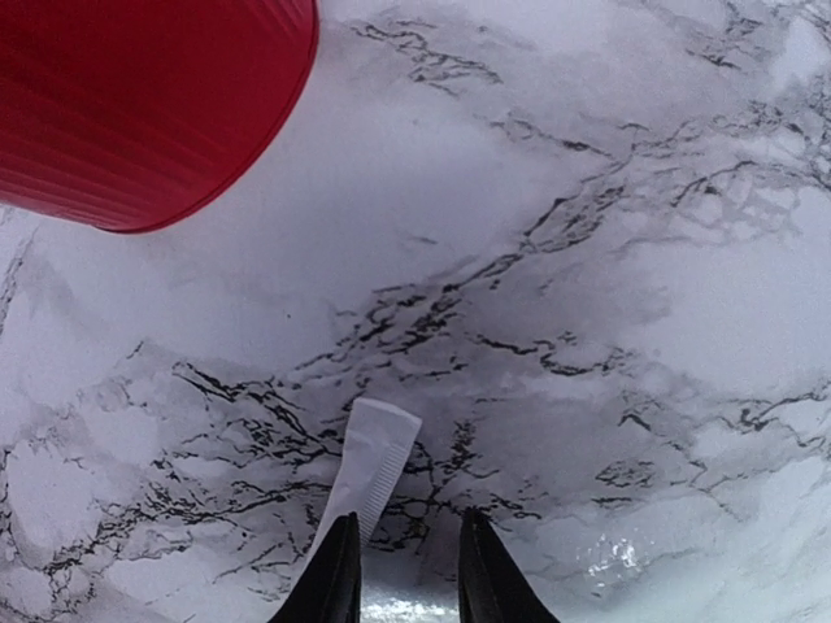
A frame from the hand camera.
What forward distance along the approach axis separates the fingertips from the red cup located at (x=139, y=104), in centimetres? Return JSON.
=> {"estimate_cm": 1.8}
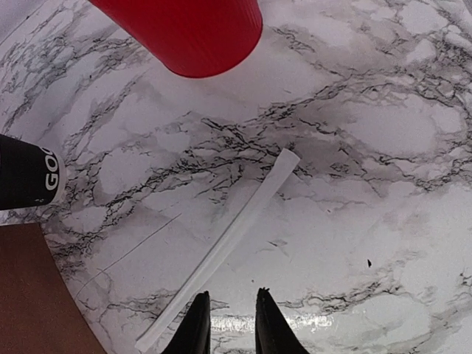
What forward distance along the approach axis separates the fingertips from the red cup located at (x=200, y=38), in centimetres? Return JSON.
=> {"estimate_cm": 12.3}
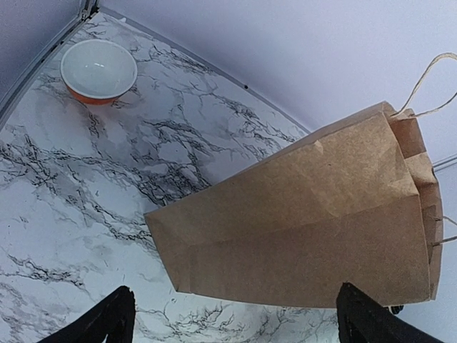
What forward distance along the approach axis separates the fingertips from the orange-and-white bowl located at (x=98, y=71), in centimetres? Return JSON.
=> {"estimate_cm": 29.3}
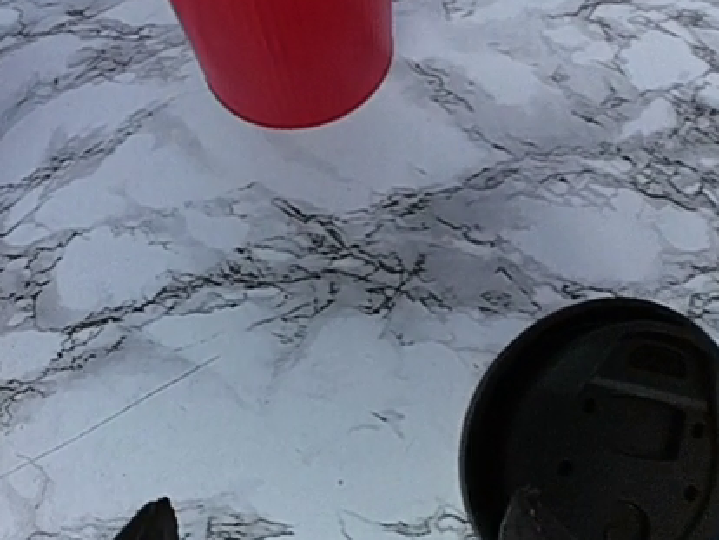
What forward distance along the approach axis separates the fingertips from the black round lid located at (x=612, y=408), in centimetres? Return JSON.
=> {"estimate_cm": 4.1}
